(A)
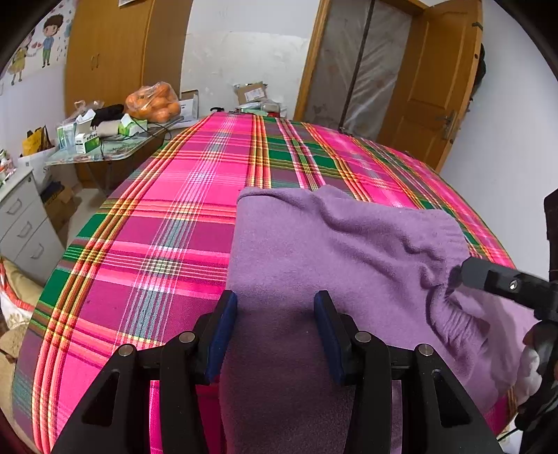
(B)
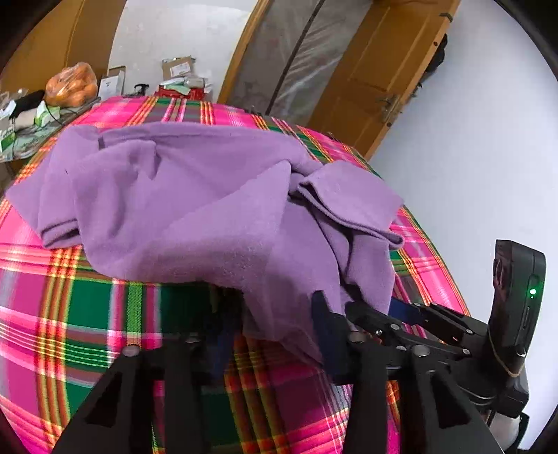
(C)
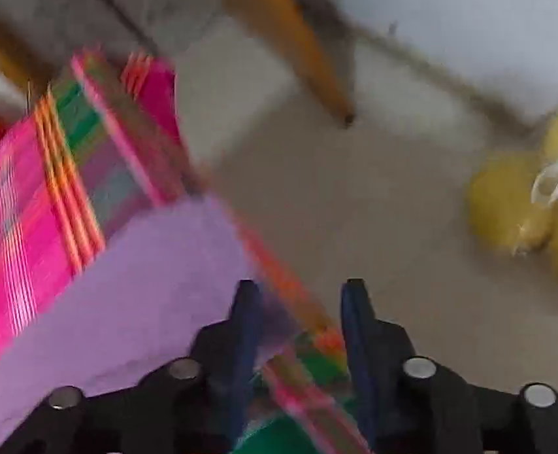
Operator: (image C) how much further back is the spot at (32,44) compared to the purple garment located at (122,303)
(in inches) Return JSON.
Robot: {"value_in": 45.1}
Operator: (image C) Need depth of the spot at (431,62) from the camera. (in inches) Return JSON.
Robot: {"value_in": 35.8}
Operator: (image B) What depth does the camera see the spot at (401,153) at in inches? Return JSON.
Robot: {"value_in": 40.6}
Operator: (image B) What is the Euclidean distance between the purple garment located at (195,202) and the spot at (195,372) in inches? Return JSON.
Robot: {"value_in": 6.3}
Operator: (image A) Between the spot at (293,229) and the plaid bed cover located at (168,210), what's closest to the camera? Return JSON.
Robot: {"value": "spot at (293,229)"}
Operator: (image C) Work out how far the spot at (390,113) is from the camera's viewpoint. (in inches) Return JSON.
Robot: {"value_in": 38.3}
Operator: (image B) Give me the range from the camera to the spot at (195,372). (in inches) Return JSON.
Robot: {"value_in": 2.5}
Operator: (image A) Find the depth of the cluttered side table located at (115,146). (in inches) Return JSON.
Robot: {"value_in": 23.3}
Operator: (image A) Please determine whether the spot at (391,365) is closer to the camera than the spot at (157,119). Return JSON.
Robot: {"value": true}
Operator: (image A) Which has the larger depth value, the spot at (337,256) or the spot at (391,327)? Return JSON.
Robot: {"value": "spot at (337,256)"}
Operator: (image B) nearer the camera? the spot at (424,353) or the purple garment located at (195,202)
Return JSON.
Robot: {"value": "spot at (424,353)"}
